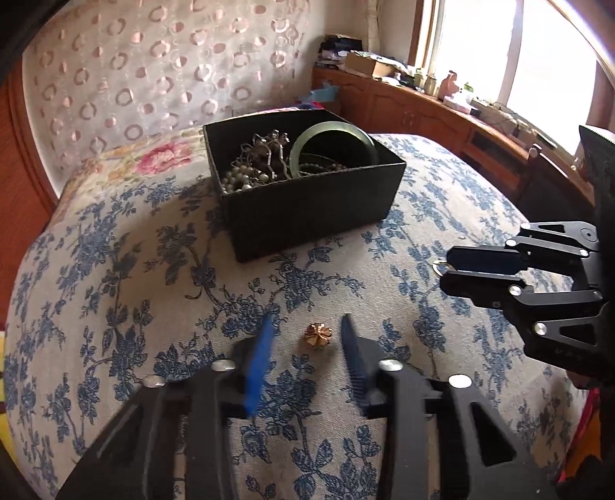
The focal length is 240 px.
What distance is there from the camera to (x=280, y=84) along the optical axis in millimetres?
1594

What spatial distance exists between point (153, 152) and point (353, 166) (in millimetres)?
1089

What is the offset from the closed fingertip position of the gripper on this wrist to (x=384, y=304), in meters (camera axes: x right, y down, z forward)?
(0.049, -0.007, 0.013)

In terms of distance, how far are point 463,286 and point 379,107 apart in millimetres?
1633

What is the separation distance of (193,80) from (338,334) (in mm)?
2024

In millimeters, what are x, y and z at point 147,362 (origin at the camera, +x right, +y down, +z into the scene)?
(-94, 59, 106)

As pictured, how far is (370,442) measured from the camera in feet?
0.302

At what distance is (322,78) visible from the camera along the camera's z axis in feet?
5.256

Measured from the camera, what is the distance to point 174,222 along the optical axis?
6.94 inches

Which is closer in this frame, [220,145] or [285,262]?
[285,262]

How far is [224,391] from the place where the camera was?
0.216 feet

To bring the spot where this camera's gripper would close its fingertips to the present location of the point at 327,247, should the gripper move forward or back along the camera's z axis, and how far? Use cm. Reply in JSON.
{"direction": "forward", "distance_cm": 3.9}

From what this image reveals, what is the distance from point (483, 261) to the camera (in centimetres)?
12.4

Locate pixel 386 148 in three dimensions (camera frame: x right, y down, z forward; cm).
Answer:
(6.1, -8.7, 16.1)

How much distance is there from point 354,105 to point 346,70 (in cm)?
32.4

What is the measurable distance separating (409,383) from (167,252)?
173mm

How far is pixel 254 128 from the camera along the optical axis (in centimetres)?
19.7

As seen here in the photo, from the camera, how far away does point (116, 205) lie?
18.9cm

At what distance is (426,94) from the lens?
3.653ft

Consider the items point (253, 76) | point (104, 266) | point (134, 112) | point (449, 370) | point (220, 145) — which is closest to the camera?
point (449, 370)

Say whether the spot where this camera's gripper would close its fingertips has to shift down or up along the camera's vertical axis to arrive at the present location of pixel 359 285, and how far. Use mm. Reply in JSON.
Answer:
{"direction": "up", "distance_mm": 19}

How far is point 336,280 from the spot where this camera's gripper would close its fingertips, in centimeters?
3.7

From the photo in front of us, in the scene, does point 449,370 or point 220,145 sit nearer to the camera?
point 449,370

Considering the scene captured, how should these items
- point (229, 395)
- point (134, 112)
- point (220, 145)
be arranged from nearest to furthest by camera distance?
point (229, 395)
point (220, 145)
point (134, 112)

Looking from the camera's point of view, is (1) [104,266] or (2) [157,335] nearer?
(2) [157,335]

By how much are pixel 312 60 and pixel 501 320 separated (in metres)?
2.330

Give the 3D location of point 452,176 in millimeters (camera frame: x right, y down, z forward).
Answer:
(203, -118, 268)
